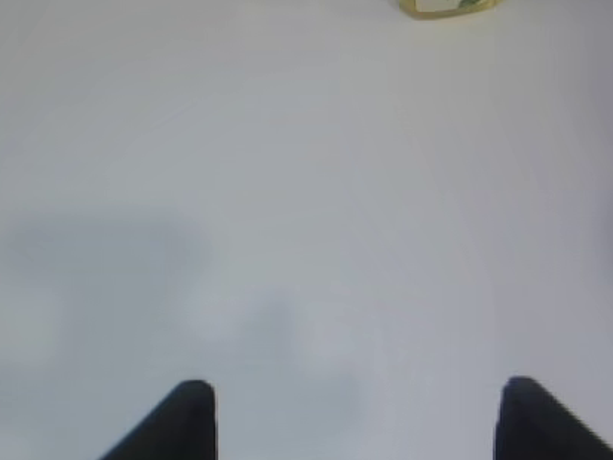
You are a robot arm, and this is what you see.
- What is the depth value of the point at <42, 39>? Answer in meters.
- Its depth is about 0.437m.
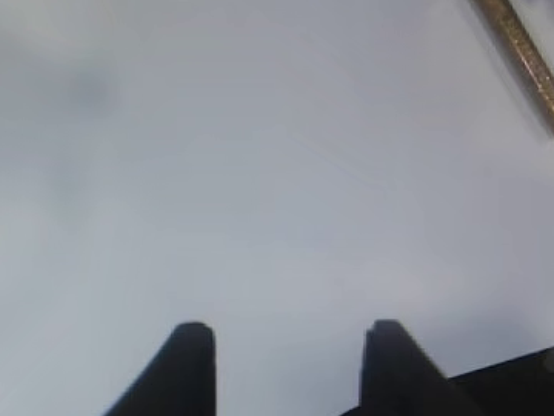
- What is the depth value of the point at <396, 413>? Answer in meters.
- Its depth is about 0.094m.
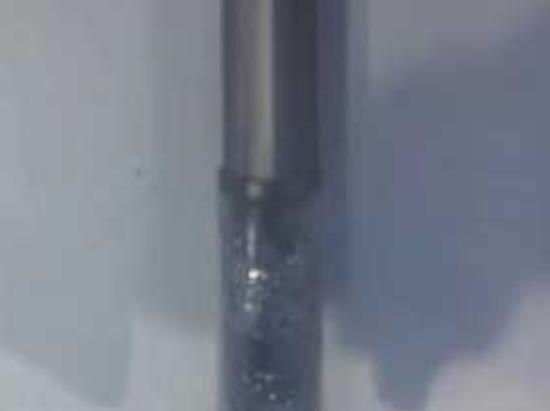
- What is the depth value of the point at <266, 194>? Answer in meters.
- Its depth is about 0.129m.
